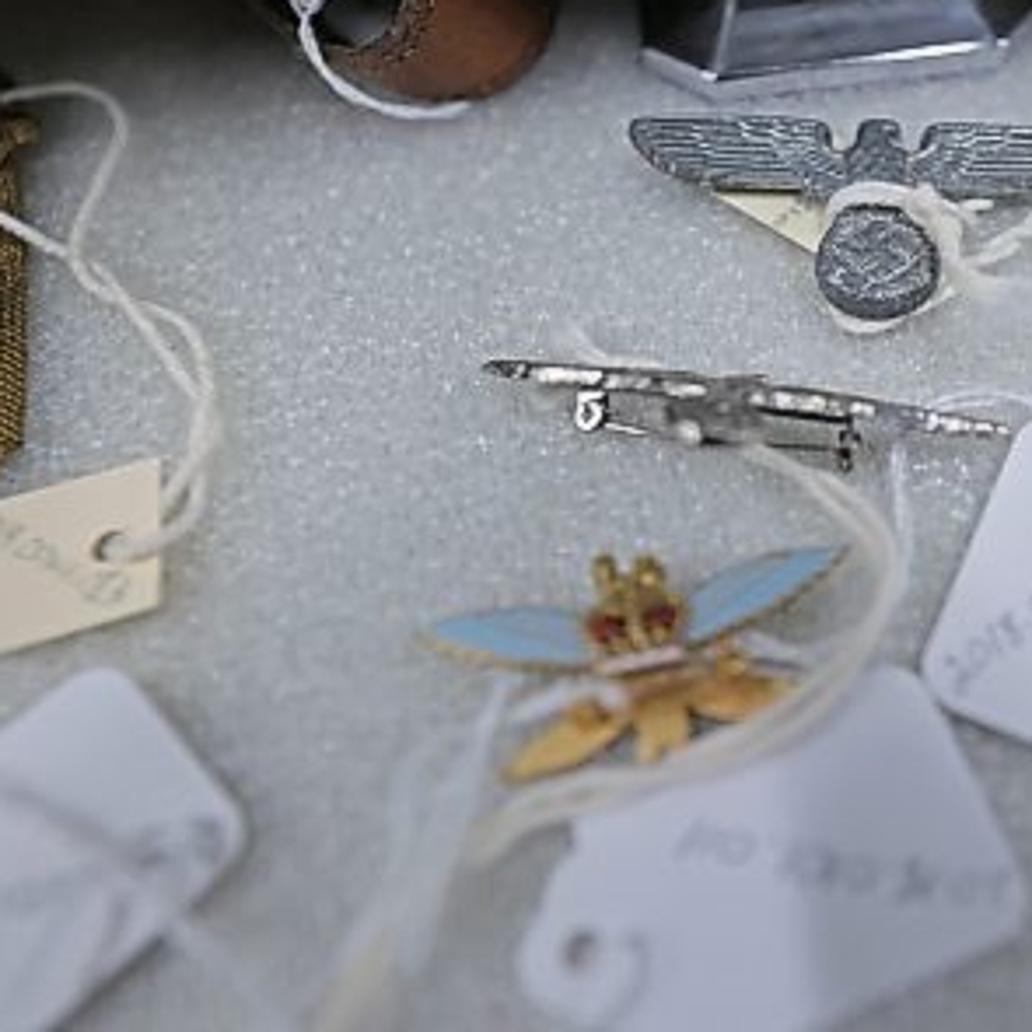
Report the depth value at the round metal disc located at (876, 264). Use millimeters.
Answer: 339
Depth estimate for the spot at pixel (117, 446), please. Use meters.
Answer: 0.338
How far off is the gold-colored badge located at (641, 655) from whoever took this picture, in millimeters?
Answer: 304
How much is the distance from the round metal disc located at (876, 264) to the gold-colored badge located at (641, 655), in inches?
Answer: 2.5
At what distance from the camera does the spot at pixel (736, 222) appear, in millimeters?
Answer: 358
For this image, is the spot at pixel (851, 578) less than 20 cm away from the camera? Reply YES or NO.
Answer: NO.
